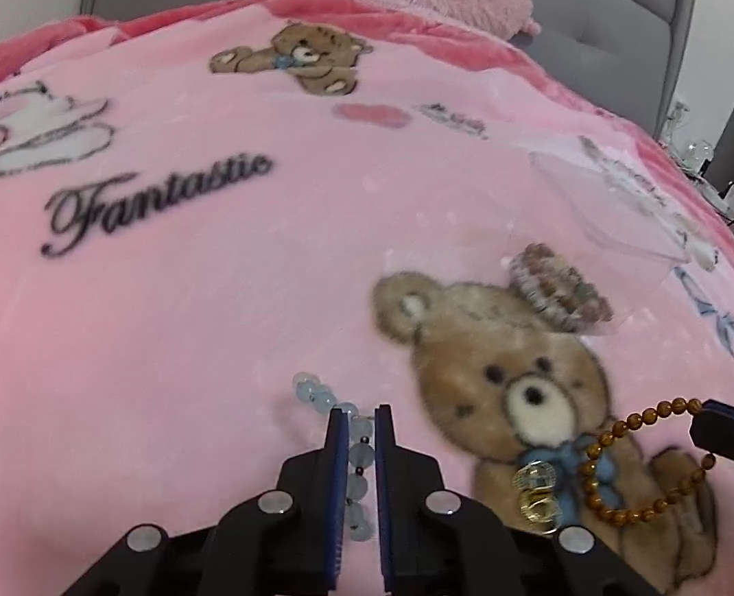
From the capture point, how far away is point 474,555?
0.061 meters

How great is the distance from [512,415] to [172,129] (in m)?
0.313

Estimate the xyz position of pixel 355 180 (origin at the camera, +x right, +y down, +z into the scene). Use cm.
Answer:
(-0.8, -8.5, 29.8)

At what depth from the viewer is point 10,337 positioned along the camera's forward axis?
0.147 metres

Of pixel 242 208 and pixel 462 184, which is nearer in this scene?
pixel 242 208

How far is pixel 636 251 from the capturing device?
19.4 cm

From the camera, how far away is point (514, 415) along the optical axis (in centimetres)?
18.4

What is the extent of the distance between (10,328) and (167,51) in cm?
45.0

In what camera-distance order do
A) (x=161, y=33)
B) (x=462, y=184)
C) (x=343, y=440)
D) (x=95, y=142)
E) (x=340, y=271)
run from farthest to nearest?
(x=161, y=33) > (x=462, y=184) > (x=95, y=142) > (x=340, y=271) > (x=343, y=440)

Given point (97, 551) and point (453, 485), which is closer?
point (97, 551)

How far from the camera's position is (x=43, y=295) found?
0.551 ft

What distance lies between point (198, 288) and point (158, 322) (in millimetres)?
29

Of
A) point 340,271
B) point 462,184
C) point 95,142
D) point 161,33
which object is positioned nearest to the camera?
point 340,271

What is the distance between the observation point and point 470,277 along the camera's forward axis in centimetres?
25.6

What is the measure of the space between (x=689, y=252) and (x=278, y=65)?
54.6cm

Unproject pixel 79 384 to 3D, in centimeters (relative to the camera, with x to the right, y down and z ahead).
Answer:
(-12.2, 3.5, 14.6)

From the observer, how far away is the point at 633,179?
0.530 meters

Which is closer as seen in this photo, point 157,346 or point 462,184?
point 157,346

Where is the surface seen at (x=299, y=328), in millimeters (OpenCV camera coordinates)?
(-32, 14, 196)

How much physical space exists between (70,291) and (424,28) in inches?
26.55

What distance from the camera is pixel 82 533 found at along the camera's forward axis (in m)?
0.105

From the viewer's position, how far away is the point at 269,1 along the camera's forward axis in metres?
0.505

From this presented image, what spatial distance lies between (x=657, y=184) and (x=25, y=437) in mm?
799
